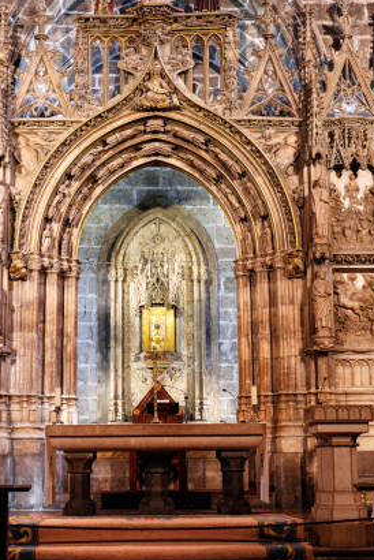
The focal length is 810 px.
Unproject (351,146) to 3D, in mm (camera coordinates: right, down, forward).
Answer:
(2658, -2153, 13298)

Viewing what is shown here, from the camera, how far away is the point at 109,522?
31.1 ft

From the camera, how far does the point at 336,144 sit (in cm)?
1330

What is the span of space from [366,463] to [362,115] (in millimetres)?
5645

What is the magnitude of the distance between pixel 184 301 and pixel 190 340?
824 millimetres

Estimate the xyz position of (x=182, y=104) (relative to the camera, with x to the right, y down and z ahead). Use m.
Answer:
(-0.08, -2.93, 13.63)

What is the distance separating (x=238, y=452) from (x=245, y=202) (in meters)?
4.54

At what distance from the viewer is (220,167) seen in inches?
544

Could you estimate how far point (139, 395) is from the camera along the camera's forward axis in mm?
16184

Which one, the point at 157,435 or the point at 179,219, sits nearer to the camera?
the point at 157,435

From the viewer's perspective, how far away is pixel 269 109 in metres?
14.3

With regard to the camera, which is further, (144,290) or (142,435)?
(144,290)

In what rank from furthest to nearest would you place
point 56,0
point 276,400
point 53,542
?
point 56,0 → point 276,400 → point 53,542

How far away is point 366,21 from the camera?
15.1 meters

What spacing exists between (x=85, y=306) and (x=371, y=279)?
602cm

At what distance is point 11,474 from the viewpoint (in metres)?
12.1

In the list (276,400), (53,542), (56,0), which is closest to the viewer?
(53,542)

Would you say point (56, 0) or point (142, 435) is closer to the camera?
point (142, 435)

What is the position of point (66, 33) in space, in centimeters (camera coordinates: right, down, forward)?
(-238, -484, 1596)

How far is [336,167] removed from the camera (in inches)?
527

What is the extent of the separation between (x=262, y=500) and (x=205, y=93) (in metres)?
6.69

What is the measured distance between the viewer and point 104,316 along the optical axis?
16415mm

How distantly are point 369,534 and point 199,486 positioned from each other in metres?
5.31
